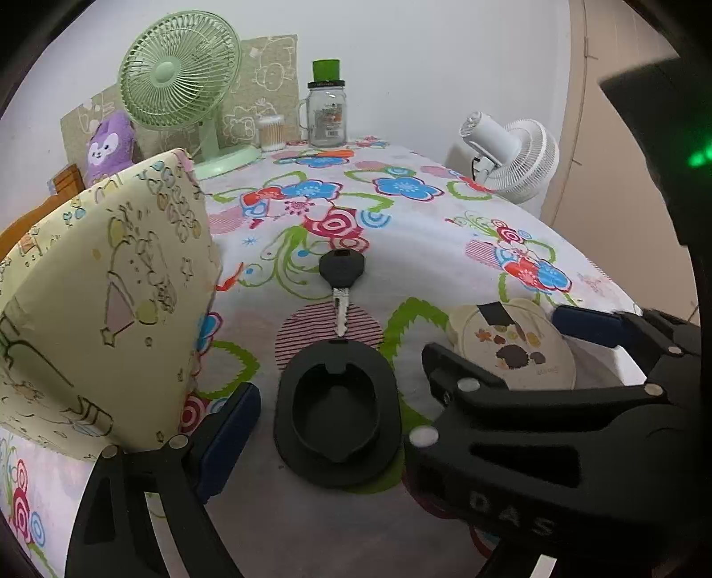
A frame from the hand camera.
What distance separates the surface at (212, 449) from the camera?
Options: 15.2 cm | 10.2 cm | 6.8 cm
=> 6.8 cm
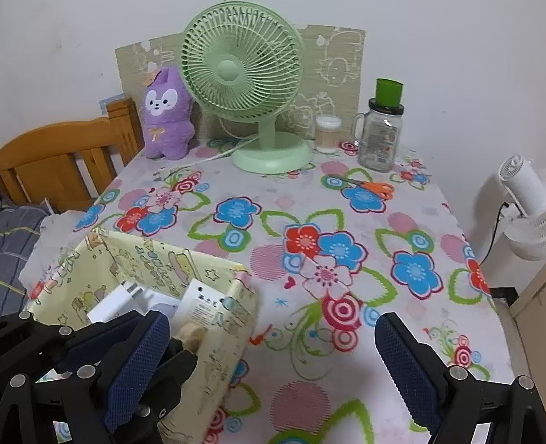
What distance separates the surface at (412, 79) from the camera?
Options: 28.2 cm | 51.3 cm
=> 51.3 cm
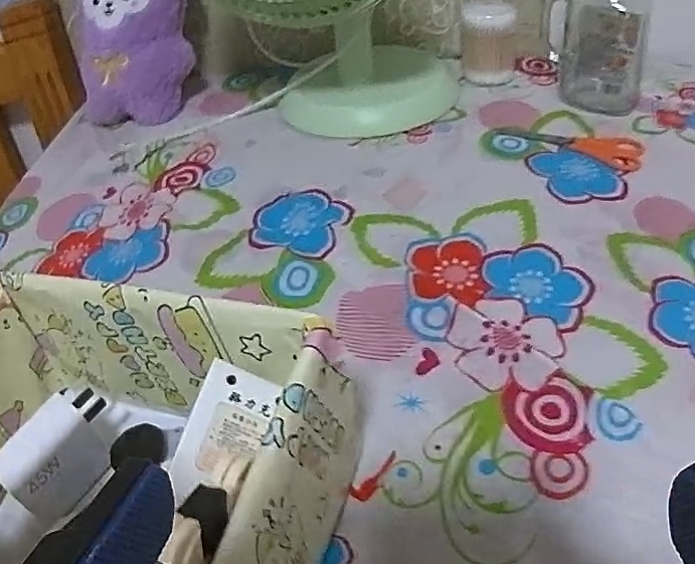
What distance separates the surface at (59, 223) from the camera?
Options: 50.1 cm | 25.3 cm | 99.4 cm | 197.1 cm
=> 50.1 cm
